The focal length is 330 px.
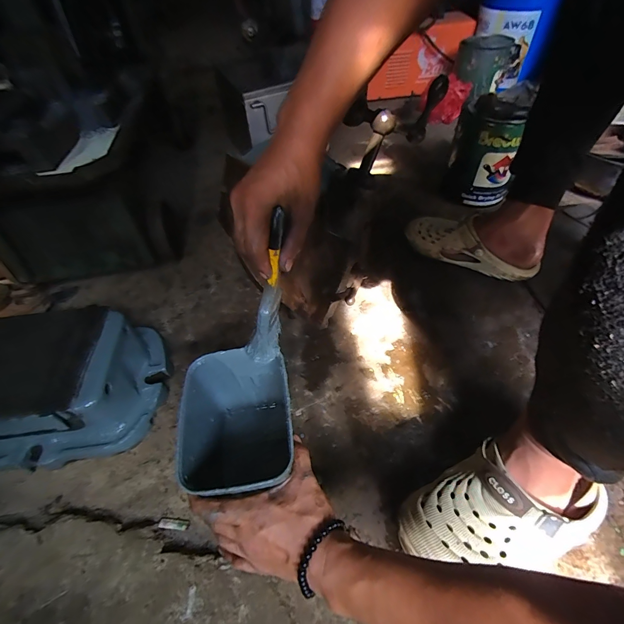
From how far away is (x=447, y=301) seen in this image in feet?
2.179

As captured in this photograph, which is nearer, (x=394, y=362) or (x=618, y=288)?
(x=618, y=288)

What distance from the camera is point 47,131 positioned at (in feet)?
1.964

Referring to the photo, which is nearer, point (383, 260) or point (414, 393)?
point (414, 393)

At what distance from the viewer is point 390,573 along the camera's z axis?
251 millimetres

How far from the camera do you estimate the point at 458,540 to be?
362 millimetres

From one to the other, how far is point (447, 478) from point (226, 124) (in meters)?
1.547

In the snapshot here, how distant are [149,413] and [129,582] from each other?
20.7 cm

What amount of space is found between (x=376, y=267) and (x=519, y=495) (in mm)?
472

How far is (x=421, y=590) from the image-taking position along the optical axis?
23.3 centimetres

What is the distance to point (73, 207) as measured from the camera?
58.2cm

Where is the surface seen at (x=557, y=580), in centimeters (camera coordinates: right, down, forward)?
(15.8, 17.3, 21.4)

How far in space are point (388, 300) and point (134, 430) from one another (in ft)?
1.626

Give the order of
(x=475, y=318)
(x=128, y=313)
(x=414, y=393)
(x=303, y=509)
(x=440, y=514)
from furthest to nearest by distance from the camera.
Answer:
(x=128, y=313), (x=475, y=318), (x=414, y=393), (x=440, y=514), (x=303, y=509)

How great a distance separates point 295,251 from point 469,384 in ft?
1.298

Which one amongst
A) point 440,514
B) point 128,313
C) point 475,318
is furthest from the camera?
point 128,313

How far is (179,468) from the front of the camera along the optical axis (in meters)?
0.329

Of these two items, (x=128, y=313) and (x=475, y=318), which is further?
(x=128, y=313)

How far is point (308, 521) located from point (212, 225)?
78.2 cm

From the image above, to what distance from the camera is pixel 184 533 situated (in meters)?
0.425

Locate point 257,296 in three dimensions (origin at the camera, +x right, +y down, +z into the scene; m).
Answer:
(-0.116, -0.033, 0.708)

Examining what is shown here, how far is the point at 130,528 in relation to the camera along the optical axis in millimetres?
421

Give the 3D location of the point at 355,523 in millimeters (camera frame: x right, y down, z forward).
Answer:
(55, 268, 420)
